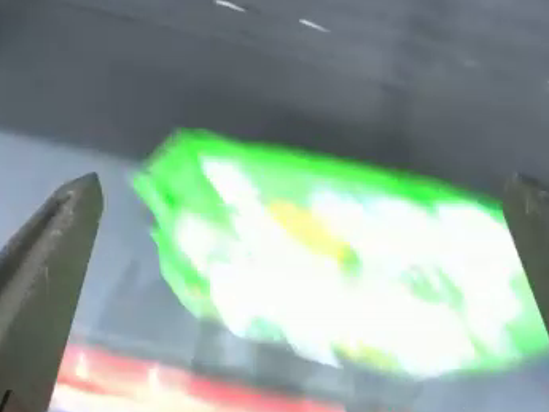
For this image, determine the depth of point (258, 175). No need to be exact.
259 mm

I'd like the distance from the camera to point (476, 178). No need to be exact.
415 mm

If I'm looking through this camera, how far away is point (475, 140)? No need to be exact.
436 mm

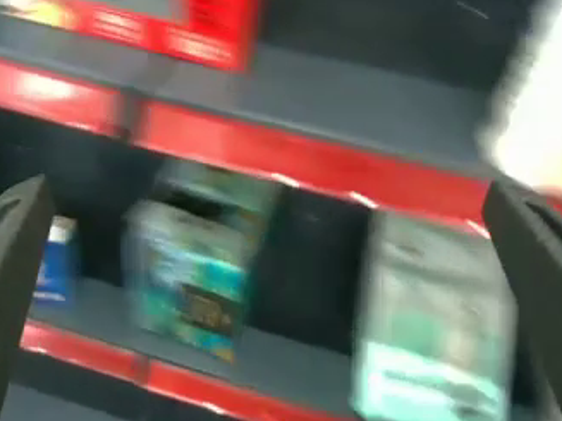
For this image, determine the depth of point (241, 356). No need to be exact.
716 mm

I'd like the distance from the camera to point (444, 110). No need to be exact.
507 mm

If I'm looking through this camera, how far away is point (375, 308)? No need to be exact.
714 mm

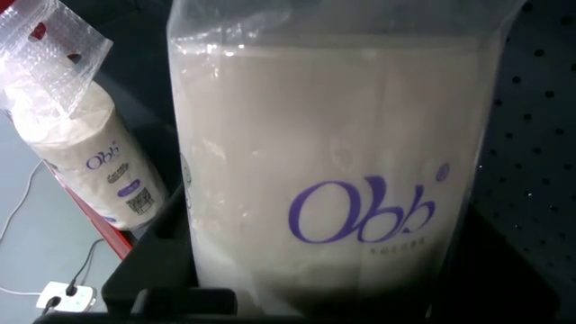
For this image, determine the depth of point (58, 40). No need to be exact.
264 mm

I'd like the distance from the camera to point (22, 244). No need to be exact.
1291 mm

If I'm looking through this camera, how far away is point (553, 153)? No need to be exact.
260 mm

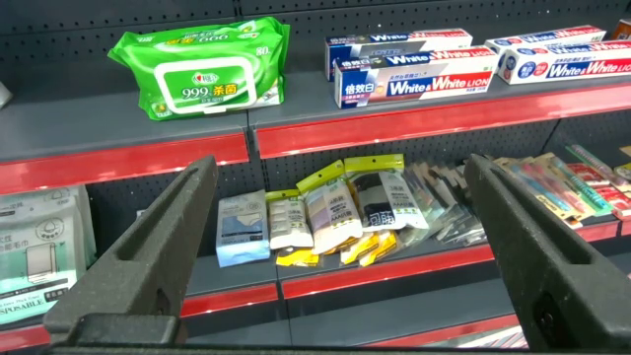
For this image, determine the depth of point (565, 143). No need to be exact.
951 mm

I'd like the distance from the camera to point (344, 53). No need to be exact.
477 mm

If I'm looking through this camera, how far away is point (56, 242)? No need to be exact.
685 mm

